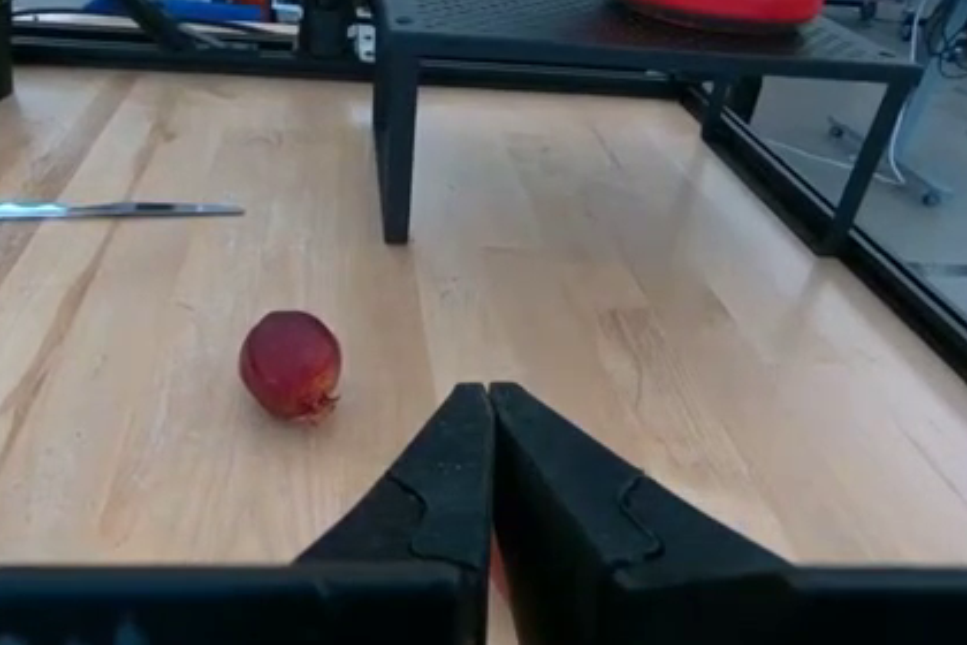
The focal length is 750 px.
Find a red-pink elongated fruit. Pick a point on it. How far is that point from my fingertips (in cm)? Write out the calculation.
Where the fingertips would meet: pixel (482, 410), depth ≈ 10.9 cm
Red-pink elongated fruit: pixel (293, 348), depth ≈ 33.0 cm
Ahead = object depth − fingertip depth = 33.0 − 10.9 = 22.1 cm
Right of the fingertips ≈ -6.2 cm
Down from the fingertips ≈ 1.0 cm
Total distance = √(ahead² + right² + down²) = √(22.1² + (-6.2)² + 1.0²) = 23.0 cm
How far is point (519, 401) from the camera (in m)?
0.097
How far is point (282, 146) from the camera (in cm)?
59.3
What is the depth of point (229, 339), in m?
0.388
